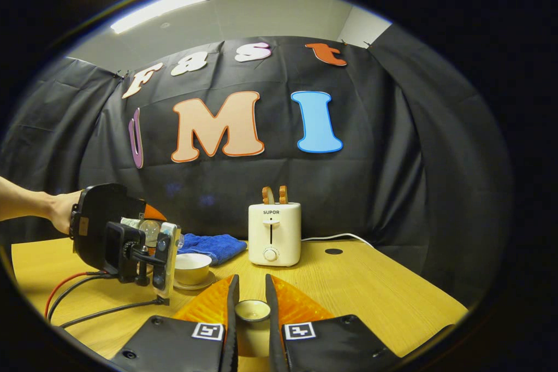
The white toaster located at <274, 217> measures 5.0 in across.
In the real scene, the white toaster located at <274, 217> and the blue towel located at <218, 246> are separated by 7.4 in, point to point.
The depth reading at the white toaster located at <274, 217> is 15.6 in.
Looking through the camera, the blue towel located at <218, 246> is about 18.2 in away.
